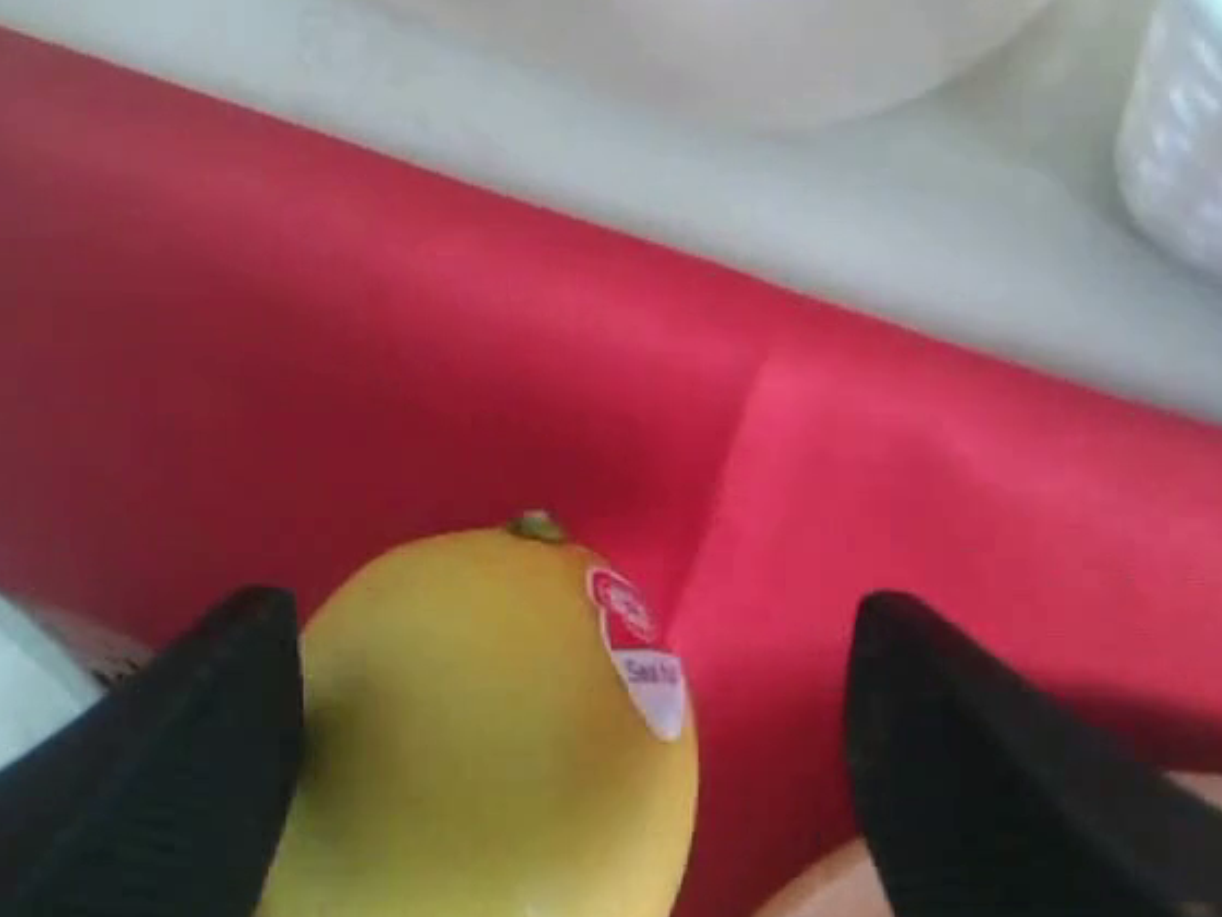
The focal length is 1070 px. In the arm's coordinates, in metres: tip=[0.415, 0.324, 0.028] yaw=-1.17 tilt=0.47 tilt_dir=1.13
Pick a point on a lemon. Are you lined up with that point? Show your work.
Lemon: at (500, 773)
Where the gripper would land: (589, 668)
Offset right in the picture ≈ -0.006 m
Offset up in the picture ≈ -0.009 m
Picture right, in the arm's axes = (cos(yaw), sin(yaw)) = (cos(-1.17), sin(-1.17)) = (0.390, -0.921)
Picture up, in the arm's axes = (-sin(yaw), cos(yaw)) = (0.921, 0.390)
Move = offset right * picture right + offset up * picture up = -0.006 * (0.390, -0.921) + (-0.009) * (0.921, 0.390) = (-0.011, 0.002) m
Target = tip + move = (0.415, 0.324) + (-0.011, 0.002) = (0.404, 0.326) m
Distance to move = sqrt((-0.011)^2 + 0.002^2) = 0.011 m
Lined up (within 0.02 m)? 0.011 < 0.02, so yes
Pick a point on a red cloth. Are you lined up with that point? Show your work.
Red cloth: at (206, 348)
Where the gripper would land: (589, 668)
Offset right in the picture ≈ -0.079 m
Offset up in the picture ≈ 0.036 m
Picture right, in the arm's axes = (cos(yaw), sin(yaw)) = (cos(-1.17), sin(-1.17)) = (0.390, -0.921)
Picture up, in the arm's axes = (-sin(yaw), cos(yaw)) = (0.921, 0.390)
Move = offset right * picture right + offset up * picture up = -0.079 * (0.390, -0.921) + 0.036 * (0.921, 0.390) = (0.002, 0.087) m
Target = tip + move = (0.415, 0.324) + (0.002, 0.087) = (0.417, 0.411) m
Distance to move = sqrt(0.002^2 + 0.087^2) = 0.087 m
Lined up (within 0.02 m)? 0.087 >= 0.02, so no
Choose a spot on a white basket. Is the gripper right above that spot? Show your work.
White basket: at (1194, 156)
Where the gripper would land: (589, 668)
Offset right in the picture ≈ 0.059 m
Offset up in the picture ≈ 0.054 m
Picture right, in the arm's axes = (cos(yaw), sin(yaw)) = (cos(-1.17), sin(-1.17)) = (0.390, -0.921)
Picture up, in the arm's axes = (-sin(yaw), cos(yaw)) = (0.921, 0.390)
Move = offset right * picture right + offset up * picture up = 0.059 * (0.390, -0.921) + 0.054 * (0.921, 0.390) = (0.073, -0.033) m
Target = tip + move = (0.415, 0.324) + (0.073, -0.033) = (0.488, 0.291) m
Distance to move = sqrt(0.073^2 + (-0.033)^2) = 0.080 m
Lined up (within 0.02 m)? 0.080 >= 0.02, so no
